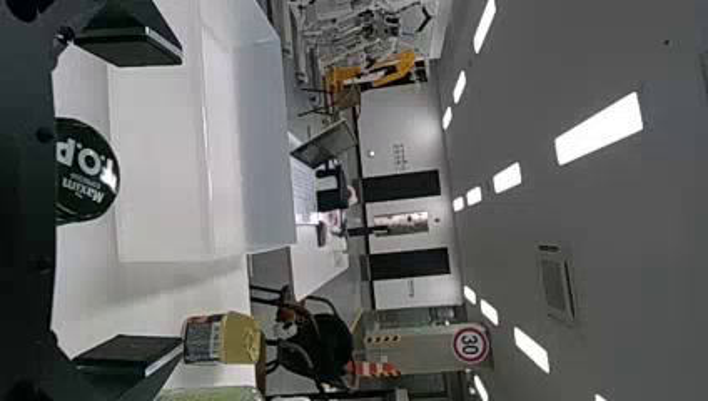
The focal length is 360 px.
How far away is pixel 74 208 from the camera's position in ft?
0.553
